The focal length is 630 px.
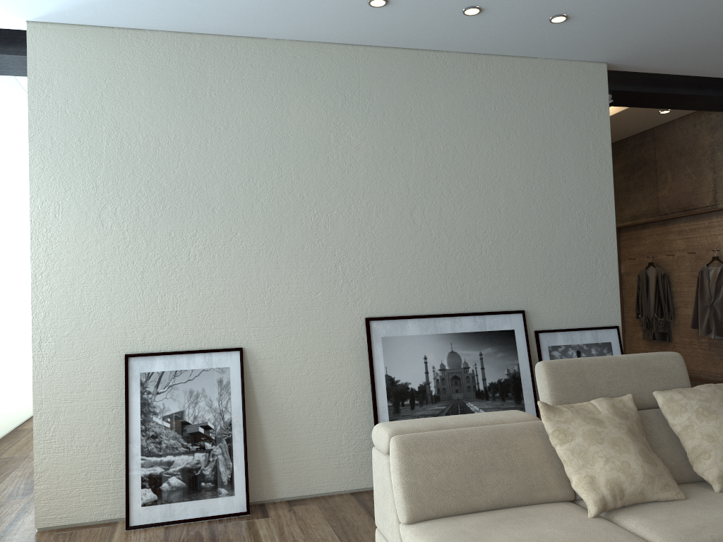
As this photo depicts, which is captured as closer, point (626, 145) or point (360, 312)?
point (360, 312)

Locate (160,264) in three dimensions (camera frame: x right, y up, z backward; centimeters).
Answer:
(-124, 4, -386)

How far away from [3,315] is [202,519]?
4.90m

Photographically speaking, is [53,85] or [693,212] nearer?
[53,85]

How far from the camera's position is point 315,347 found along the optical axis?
4.09m

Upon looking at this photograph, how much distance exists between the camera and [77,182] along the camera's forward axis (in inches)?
148

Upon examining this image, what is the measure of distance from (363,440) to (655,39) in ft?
11.2

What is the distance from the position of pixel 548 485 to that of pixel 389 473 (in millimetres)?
668

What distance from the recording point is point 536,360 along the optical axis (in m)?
4.51

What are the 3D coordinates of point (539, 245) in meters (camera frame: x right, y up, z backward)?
(1.29, 0.19, -4.56)

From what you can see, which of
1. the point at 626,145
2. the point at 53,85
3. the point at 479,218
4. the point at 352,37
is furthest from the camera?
the point at 626,145

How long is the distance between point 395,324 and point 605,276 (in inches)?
67.2

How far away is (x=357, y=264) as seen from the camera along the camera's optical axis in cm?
419

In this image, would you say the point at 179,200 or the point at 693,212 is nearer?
the point at 179,200

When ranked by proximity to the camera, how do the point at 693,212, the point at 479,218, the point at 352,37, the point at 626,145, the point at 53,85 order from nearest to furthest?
the point at 53,85, the point at 352,37, the point at 479,218, the point at 693,212, the point at 626,145

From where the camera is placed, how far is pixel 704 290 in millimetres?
6183

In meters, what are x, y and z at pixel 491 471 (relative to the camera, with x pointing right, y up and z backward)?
(0.54, -0.83, -2.59)

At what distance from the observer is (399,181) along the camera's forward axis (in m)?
4.30

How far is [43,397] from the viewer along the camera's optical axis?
144 inches

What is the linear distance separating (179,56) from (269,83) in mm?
578

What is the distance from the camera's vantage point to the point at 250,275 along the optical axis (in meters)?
4.00

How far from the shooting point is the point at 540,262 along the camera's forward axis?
4.56m

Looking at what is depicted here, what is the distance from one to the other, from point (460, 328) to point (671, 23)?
2.45m
